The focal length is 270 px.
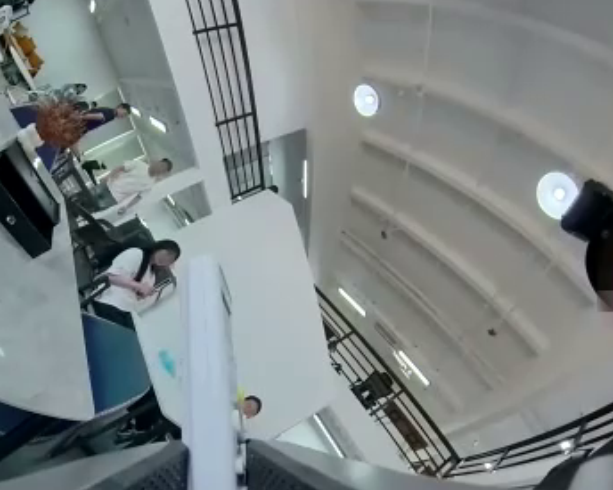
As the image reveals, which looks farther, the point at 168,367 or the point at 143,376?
the point at 168,367

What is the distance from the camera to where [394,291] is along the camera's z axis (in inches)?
249.78

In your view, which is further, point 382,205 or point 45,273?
point 382,205

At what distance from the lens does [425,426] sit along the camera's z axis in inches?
150.74

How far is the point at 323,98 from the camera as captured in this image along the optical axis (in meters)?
4.949

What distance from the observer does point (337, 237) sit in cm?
740.5

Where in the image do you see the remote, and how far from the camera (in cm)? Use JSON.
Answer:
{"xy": [209, 403], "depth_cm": 8.6}

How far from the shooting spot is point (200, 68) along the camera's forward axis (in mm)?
3550

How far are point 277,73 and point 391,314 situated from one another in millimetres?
5583

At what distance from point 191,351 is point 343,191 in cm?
665.4

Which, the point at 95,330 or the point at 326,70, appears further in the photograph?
the point at 326,70

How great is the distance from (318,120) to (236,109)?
1.588 m

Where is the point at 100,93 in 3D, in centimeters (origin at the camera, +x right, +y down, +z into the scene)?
(-355.1, -315.9, 398.6)

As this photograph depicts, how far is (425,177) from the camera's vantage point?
16.752 ft

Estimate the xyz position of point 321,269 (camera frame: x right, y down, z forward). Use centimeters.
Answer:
(42.7, 67.7, 768.0)

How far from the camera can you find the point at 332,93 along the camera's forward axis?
4.962 m

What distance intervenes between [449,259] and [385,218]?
1569mm

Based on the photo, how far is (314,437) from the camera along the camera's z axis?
3.575 meters
